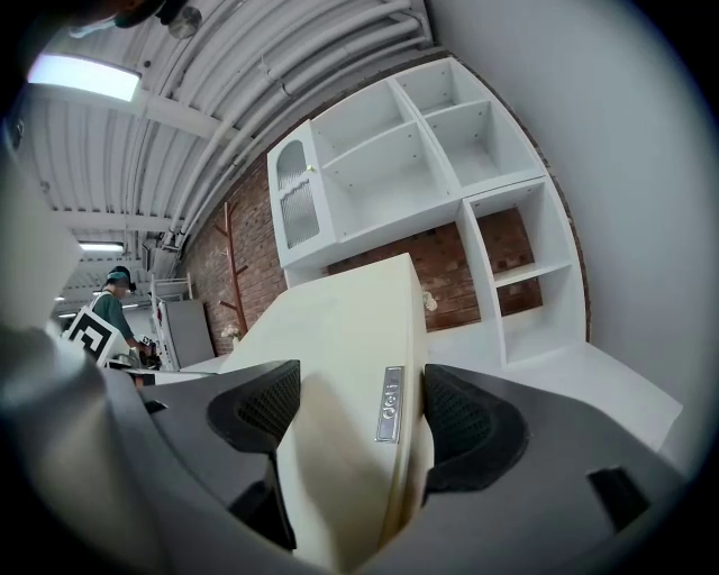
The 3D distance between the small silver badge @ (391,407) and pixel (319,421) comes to 4.0 centimeters.
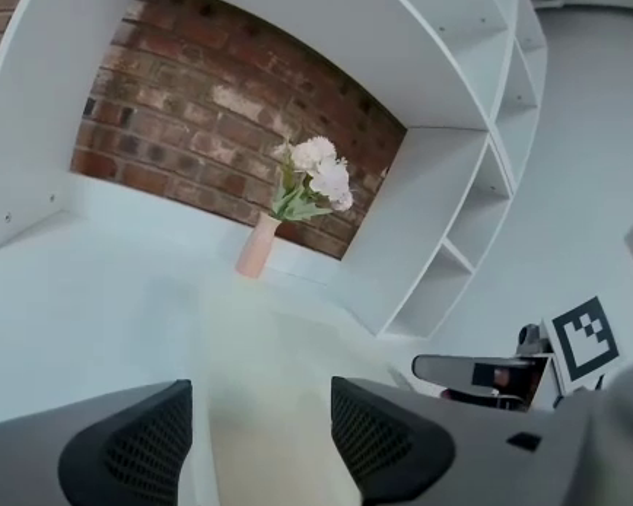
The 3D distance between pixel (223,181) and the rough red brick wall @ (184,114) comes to 17.6 centimeters.
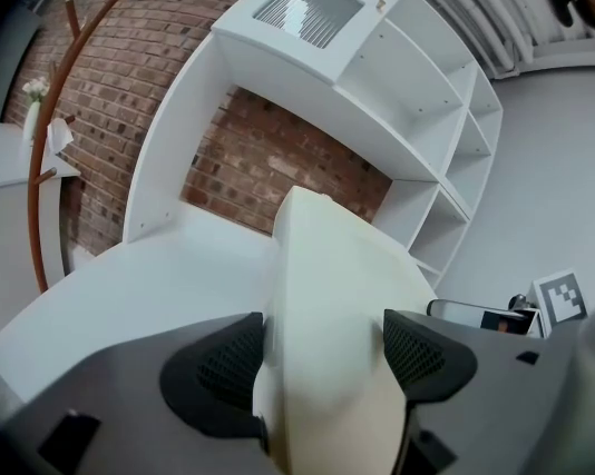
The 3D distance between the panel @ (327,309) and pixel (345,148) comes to 67.3 centimeters.
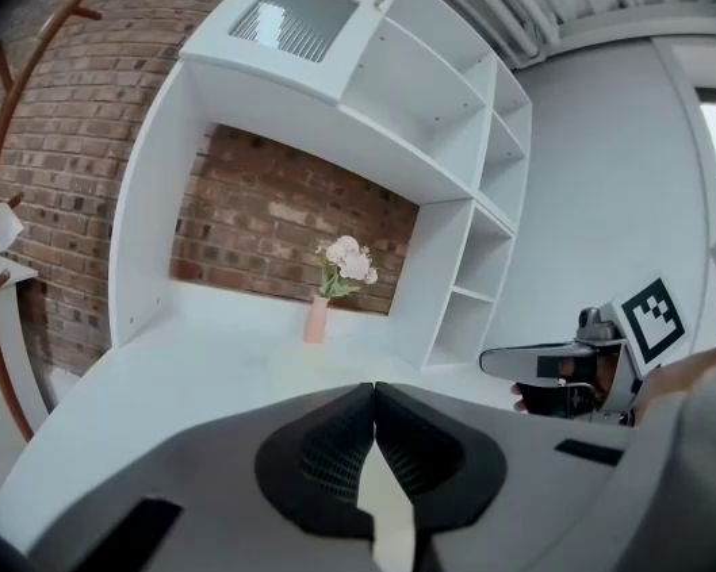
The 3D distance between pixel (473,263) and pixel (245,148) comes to 87.4 centimeters.
